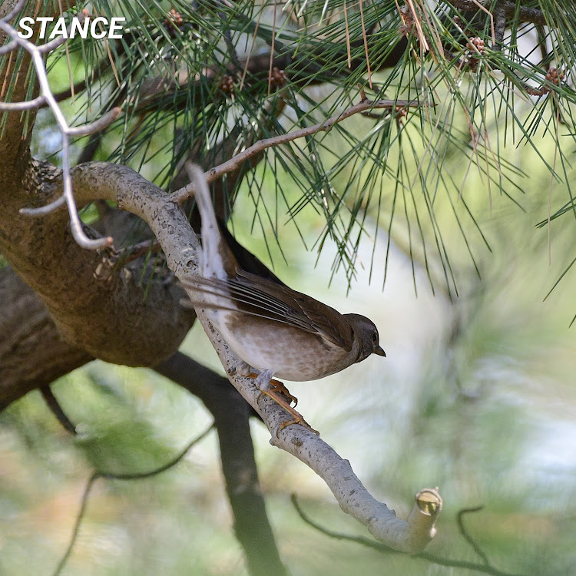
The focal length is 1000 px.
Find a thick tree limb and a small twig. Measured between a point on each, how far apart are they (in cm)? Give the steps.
Thick tree limb: at (266, 408), depth ≈ 73.2 cm
Small twig: at (288, 138), depth ≈ 67.8 cm
Offset across the image ≈ 18.9 cm
Depth offset = 73.2 - 67.8 = 5.4 cm
Total distance = sqrt(offset across the image^2 + depth offset^2) = sqrt(18.9^2 + 5.4^2) = 19.7 cm
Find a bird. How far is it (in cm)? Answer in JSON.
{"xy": [270, 314], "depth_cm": 73.9}
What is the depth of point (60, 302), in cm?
90.1
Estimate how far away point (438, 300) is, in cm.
94.6
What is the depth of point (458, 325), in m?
0.889
